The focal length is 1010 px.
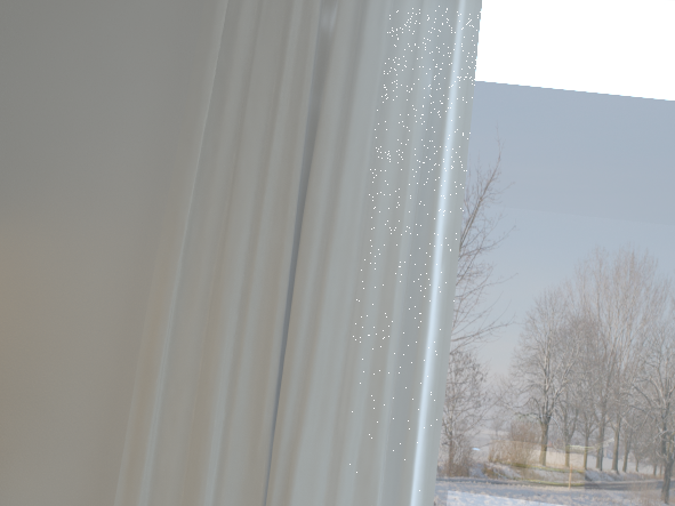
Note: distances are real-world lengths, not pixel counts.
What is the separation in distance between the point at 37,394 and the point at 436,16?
139cm

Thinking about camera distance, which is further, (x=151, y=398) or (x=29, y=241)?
(x=29, y=241)

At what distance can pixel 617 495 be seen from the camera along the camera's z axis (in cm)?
249

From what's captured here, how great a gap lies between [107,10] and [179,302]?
0.80 meters

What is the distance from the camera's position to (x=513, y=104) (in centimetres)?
263

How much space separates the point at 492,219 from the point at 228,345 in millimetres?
746

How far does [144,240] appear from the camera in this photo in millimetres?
2602

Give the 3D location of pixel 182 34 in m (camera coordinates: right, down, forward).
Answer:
(-0.40, -0.57, 2.65)

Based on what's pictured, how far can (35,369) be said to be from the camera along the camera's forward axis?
260cm

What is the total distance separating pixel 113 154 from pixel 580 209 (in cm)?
121

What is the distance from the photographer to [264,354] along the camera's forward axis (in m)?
2.46

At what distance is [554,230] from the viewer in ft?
8.47

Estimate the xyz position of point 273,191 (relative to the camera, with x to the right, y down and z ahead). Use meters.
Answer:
(-0.16, -0.15, 2.51)

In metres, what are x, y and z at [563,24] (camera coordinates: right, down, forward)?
(0.60, -0.60, 2.64)

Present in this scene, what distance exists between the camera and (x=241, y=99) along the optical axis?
2.56m

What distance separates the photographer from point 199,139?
254 cm

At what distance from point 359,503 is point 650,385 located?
793 millimetres

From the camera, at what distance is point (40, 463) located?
2570 millimetres

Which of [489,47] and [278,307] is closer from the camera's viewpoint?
[278,307]

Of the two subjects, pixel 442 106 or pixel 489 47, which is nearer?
pixel 442 106

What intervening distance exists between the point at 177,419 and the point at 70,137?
2.58ft
